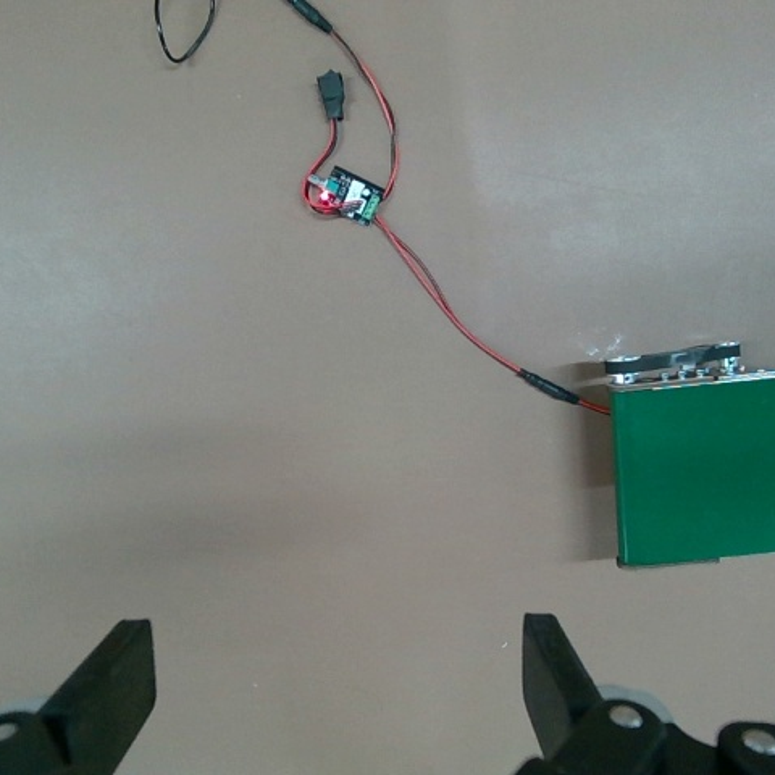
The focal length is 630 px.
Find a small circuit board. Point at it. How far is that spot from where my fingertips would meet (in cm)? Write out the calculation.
Where the fingertips would meet: at (341, 631), depth: about 16.4 cm
Small circuit board: at (349, 192), depth: about 54.0 cm
Ahead = object depth - fingertip depth = 54.0 - 16.4 = 37.6 cm
Right of the fingertips: about -1.7 cm
Down from the fingertips: about -23.6 cm
Straight-line distance = sqrt(ahead^2 + right^2 + down^2) = sqrt(37.6^2 + (-1.7)^2 + (-23.6)^2) = 44.4 cm
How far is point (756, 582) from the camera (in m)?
0.594
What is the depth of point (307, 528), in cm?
59.5
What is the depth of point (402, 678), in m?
0.615
